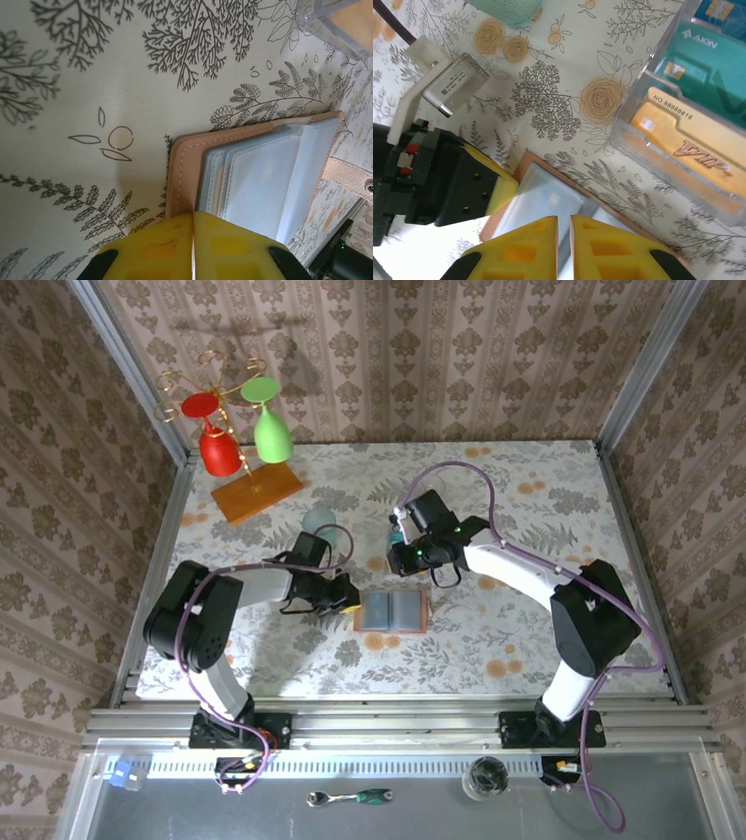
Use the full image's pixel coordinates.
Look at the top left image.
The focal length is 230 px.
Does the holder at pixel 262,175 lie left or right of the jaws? right
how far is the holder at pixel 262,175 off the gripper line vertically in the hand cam up by 0.4 in
